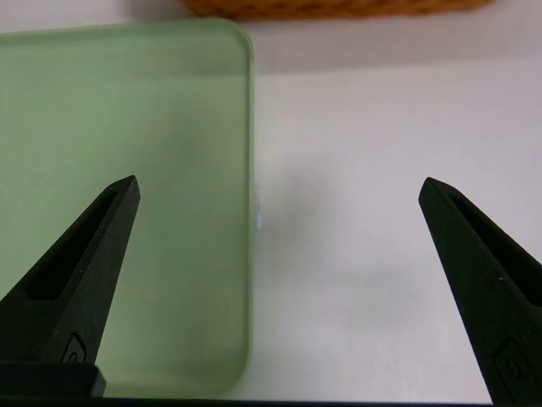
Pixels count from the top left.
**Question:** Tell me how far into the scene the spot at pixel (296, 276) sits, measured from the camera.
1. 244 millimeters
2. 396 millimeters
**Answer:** 1

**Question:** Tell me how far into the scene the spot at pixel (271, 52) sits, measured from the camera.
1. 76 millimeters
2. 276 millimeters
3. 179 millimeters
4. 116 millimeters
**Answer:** 2

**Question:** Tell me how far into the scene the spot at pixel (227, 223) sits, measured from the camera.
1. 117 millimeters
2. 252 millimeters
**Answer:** 2

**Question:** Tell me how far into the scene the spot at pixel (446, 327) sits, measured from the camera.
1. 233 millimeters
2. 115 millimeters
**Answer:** 1

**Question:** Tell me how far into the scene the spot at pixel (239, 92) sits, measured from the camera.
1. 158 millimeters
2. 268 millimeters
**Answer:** 2

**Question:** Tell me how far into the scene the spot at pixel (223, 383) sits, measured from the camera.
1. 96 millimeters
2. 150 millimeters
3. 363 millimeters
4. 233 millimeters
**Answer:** 4

